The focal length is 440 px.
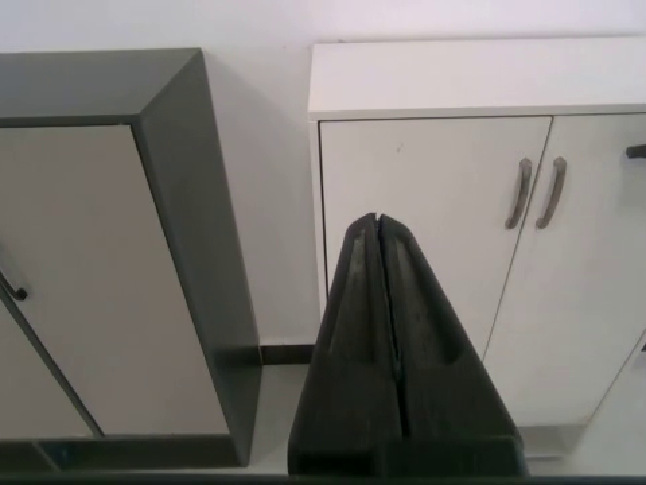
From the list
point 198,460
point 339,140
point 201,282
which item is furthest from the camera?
point 198,460

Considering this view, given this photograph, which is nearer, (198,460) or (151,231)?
(151,231)

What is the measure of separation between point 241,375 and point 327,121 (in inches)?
26.35

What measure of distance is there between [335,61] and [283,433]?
2.860 ft

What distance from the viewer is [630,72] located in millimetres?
606

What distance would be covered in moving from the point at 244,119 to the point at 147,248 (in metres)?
0.329

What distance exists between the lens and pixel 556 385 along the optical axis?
890mm

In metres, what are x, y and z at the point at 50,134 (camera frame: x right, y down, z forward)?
(-0.314, -0.125, 0.520)

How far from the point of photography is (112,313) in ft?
2.315

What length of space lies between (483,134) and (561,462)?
36.78 inches

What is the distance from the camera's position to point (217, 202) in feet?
2.695

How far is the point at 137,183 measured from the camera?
56.5 centimetres

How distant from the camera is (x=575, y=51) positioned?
67.4cm

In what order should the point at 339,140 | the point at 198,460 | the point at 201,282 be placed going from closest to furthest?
1. the point at 339,140
2. the point at 201,282
3. the point at 198,460

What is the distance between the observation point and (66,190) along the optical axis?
0.567 metres

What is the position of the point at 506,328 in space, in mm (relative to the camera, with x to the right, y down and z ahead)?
(333, 155, 780)

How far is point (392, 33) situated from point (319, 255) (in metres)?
0.397

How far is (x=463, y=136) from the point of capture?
1.802ft

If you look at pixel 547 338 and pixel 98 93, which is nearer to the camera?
pixel 98 93

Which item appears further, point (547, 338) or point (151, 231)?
point (547, 338)

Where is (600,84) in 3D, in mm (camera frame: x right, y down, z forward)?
(375, -214, 575)

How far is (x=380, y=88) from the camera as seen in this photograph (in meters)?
0.583

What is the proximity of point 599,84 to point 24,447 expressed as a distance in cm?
128.6
